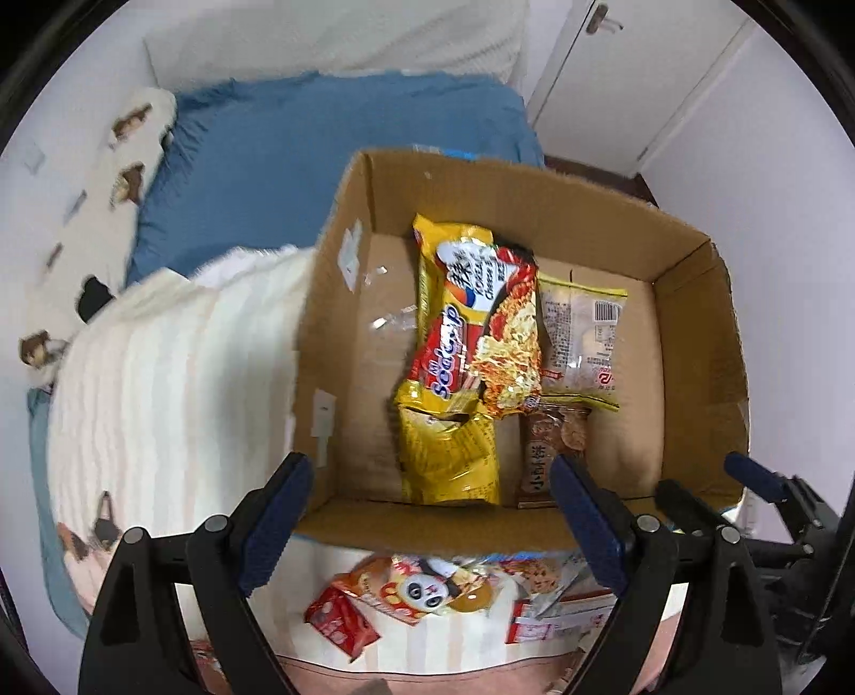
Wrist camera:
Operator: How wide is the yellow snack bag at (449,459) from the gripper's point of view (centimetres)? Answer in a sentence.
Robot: The yellow snack bag at (449,459) is approximately 6.5 cm in width.
